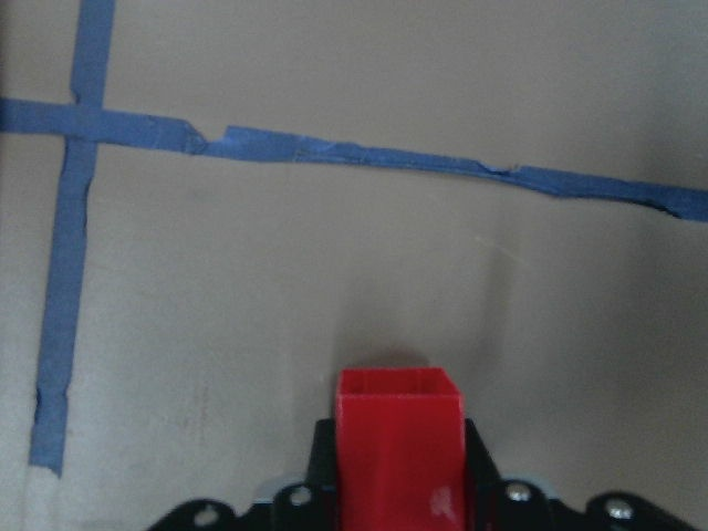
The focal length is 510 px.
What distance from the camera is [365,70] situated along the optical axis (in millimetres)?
159

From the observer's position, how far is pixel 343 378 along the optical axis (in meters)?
0.147

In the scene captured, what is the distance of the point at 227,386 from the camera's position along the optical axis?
0.160 meters

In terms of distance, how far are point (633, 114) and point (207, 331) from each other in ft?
0.494

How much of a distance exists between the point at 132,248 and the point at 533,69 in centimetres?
13.6

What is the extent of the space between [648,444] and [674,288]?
51 mm

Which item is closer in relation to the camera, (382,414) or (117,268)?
(382,414)

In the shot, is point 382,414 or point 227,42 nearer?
point 382,414

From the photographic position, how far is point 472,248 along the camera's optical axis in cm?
16.2

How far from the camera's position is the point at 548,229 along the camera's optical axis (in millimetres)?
163

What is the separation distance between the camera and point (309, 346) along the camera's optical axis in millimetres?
160

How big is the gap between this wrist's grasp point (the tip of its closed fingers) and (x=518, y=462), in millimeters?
41

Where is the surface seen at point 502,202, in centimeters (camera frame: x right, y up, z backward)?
(4.6, 2.0, -16.2)

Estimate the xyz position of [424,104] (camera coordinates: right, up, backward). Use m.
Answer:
(0.021, 0.050, -0.160)

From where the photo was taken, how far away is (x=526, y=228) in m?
0.163

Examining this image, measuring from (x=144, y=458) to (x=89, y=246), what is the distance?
0.222ft

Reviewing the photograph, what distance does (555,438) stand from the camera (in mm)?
165

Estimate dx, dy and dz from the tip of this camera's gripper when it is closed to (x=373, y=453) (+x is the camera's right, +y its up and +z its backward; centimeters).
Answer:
(-0.8, 1.1, 3.2)

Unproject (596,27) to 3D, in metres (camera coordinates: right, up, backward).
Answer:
(0.076, 0.075, -0.162)

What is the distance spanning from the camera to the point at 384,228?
16.1 cm

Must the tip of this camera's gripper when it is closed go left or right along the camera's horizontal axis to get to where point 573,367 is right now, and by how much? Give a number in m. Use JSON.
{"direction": "right", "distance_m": 0.058}

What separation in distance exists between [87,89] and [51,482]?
0.398ft

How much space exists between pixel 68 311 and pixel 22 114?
61 mm
